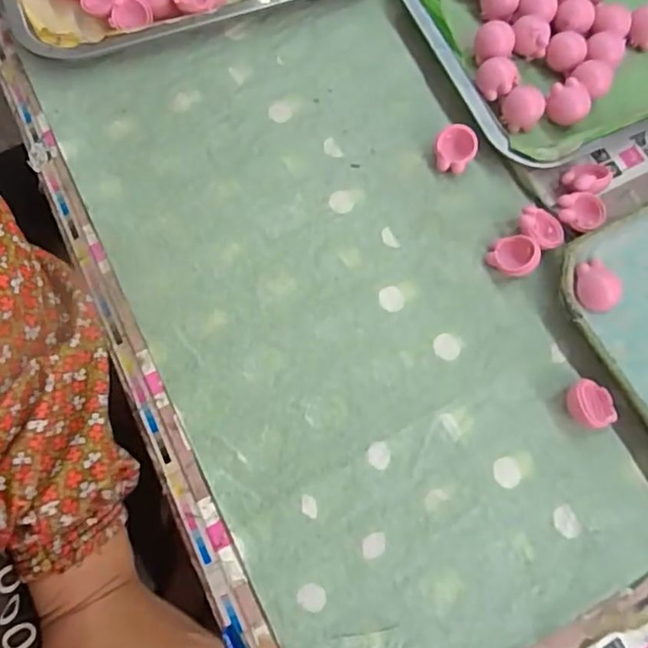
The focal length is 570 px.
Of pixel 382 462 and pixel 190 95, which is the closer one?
pixel 382 462

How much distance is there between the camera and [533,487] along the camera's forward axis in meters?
0.37

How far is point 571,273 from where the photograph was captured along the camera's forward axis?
0.38m

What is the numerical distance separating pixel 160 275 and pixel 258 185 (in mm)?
94

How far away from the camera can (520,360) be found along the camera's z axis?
1.271 ft

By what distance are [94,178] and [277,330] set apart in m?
0.17

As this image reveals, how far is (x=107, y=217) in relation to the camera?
377mm

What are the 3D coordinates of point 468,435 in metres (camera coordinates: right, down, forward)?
(0.087, 0.065, 0.373)

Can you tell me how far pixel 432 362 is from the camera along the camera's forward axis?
380 mm

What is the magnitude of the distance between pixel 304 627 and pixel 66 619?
12.6 centimetres

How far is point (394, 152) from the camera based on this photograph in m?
0.41

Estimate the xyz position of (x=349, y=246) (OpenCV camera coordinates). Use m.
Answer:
(0.016, -0.057, 0.393)

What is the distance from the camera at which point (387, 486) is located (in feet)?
1.18

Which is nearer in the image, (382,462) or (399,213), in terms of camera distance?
(382,462)

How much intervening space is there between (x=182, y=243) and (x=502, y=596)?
286mm

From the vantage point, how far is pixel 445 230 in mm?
404

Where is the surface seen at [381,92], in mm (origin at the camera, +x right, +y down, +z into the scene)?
(42, -180, 422)

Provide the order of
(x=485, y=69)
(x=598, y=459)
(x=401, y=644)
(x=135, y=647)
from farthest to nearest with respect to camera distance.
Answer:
1. (x=485, y=69)
2. (x=598, y=459)
3. (x=401, y=644)
4. (x=135, y=647)

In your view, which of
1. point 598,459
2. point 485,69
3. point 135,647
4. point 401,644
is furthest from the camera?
point 485,69

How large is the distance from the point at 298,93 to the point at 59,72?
0.18 meters

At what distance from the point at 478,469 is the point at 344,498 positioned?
0.278ft

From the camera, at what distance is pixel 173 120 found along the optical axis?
39.5 centimetres

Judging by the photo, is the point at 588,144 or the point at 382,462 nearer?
the point at 382,462
